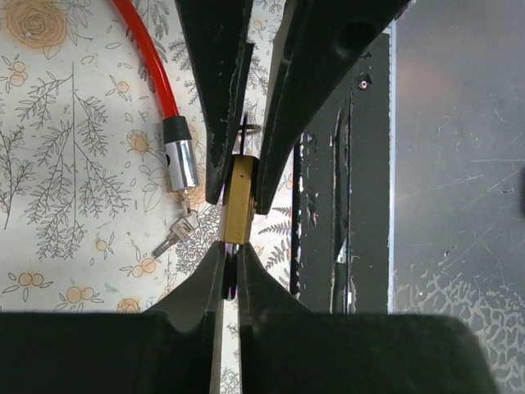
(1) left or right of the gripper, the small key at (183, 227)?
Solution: Easy: left.
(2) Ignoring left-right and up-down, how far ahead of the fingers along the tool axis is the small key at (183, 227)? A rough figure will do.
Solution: Approx. 99mm.
